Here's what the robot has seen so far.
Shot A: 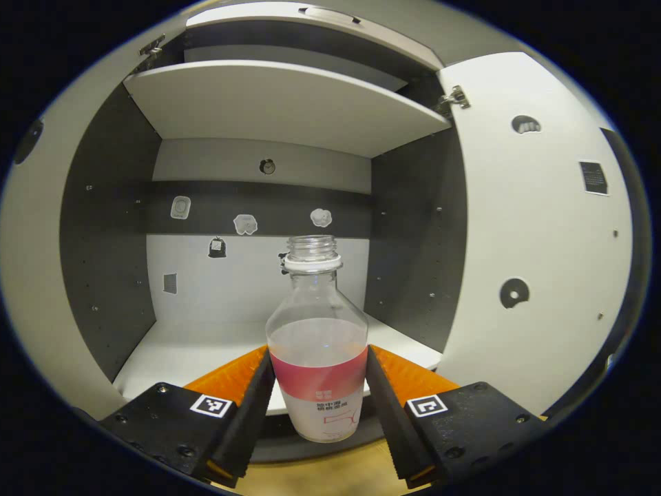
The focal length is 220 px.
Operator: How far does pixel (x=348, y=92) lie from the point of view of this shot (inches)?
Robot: 8.8 inches.
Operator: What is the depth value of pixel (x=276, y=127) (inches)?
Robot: 13.0 inches.
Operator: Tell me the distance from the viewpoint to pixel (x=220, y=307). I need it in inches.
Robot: 15.4 inches.
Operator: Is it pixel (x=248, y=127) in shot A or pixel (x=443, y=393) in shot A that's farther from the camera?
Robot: Pixel (x=248, y=127) in shot A.
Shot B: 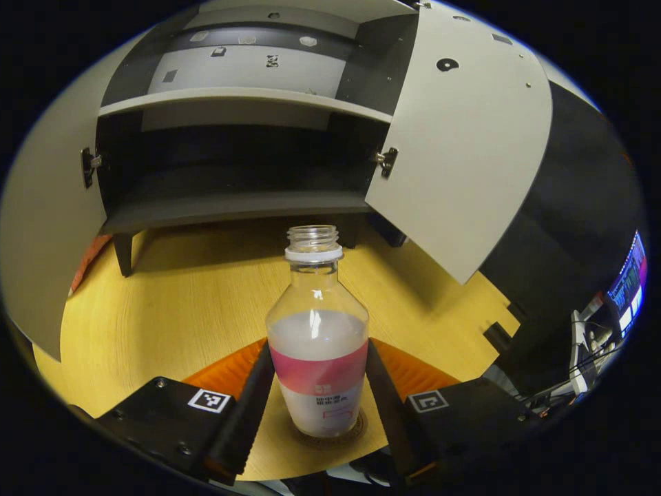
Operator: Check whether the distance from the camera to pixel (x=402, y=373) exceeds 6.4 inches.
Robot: No.
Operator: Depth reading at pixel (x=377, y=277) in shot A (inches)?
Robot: 18.4 inches.
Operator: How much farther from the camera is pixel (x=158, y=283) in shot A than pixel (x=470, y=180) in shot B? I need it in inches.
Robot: 5.2 inches.
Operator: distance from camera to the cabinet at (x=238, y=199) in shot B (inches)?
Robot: 11.3 inches.
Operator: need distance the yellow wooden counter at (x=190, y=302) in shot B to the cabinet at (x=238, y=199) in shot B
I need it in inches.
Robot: 7.1 inches.
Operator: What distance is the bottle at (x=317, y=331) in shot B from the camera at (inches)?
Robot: 3.8 inches.
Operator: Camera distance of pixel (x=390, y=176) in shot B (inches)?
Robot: 12.2 inches.
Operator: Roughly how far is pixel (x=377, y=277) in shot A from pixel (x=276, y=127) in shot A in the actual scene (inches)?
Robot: 15.8 inches.
